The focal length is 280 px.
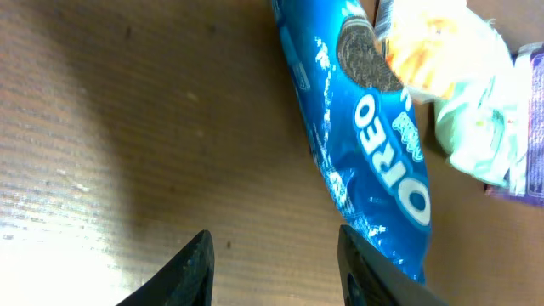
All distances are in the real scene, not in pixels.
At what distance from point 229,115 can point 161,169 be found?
0.141 ft

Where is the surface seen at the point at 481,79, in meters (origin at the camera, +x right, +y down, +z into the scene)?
(0.146, -0.050, 0.189)

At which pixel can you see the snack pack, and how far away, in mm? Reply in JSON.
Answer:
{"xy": [365, 127], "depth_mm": 136}

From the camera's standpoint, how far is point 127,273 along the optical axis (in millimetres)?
121

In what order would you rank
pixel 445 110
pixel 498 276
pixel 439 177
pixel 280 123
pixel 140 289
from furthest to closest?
pixel 498 276 > pixel 439 177 > pixel 445 110 > pixel 280 123 > pixel 140 289

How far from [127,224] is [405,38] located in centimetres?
18.4

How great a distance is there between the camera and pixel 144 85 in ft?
0.414

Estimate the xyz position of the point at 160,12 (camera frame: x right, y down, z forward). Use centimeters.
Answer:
(-5.2, -6.6, 12.9)

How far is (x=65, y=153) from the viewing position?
0.113 m

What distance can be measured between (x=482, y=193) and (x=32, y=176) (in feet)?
1.022

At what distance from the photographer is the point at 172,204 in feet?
0.427

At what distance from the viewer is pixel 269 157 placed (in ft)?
0.501

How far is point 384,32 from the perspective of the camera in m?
0.168

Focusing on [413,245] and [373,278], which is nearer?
[373,278]

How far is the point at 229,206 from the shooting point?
142mm

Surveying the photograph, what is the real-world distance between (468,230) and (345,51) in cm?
20.1

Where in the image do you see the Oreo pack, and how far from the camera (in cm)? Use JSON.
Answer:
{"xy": [365, 145], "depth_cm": 13.7}

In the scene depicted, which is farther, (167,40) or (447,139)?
(447,139)

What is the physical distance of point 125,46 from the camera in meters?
0.123
